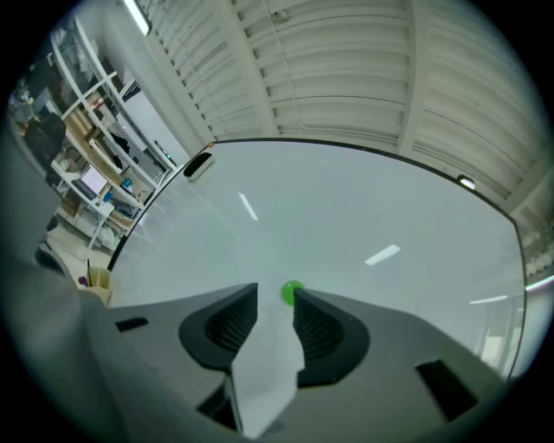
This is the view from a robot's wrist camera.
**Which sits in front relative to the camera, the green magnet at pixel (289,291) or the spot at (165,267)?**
green magnet at pixel (289,291)

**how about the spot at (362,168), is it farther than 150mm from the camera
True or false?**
true

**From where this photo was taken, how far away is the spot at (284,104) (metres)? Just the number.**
1.238

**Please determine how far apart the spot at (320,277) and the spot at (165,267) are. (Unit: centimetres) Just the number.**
29.9

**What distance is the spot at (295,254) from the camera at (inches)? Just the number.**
6.9

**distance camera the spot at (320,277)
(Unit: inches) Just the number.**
5.9

